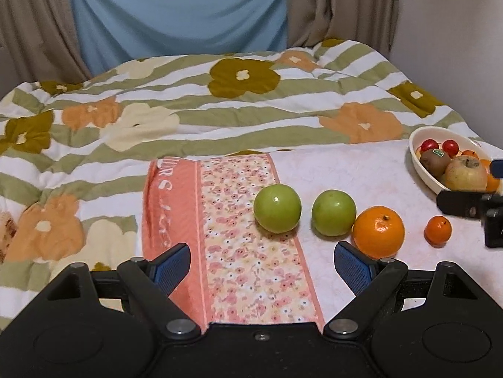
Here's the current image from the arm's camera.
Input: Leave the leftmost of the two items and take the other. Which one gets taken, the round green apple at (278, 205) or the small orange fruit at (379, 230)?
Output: The small orange fruit.
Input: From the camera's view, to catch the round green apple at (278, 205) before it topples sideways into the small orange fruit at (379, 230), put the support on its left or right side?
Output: Right.
